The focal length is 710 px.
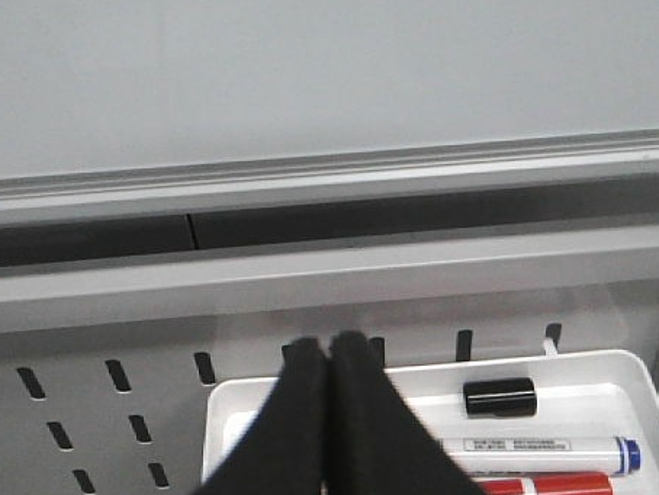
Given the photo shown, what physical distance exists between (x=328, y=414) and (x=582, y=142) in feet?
0.749

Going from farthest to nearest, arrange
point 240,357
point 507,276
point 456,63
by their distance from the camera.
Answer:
point 240,357, point 507,276, point 456,63

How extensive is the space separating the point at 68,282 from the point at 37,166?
0.166ft

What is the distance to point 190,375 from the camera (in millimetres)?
355

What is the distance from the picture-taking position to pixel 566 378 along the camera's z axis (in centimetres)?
35.9

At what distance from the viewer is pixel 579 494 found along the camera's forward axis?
0.318m

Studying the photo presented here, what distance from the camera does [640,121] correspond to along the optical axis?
0.950ft

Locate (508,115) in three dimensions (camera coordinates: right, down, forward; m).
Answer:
(0.073, -0.053, 0.284)

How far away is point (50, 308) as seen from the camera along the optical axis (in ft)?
0.999

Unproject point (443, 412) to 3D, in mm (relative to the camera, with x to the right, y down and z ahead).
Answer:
(56, 81, 358)

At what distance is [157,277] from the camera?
301 millimetres

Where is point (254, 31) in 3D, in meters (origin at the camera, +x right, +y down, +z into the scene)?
(-0.027, -0.077, 0.247)

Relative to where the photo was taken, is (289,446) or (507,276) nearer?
(289,446)

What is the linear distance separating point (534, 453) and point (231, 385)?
0.476 ft

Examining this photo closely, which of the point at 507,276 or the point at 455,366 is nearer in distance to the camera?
the point at 507,276

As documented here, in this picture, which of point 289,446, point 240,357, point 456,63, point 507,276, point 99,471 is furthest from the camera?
point 99,471

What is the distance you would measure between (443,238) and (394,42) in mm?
91

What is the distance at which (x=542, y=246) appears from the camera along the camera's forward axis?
0.990ft

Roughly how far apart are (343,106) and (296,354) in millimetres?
186

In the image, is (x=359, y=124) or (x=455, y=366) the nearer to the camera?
(x=359, y=124)

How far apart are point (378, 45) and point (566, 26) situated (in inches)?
2.71

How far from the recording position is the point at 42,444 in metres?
0.384

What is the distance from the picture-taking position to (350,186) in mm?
283
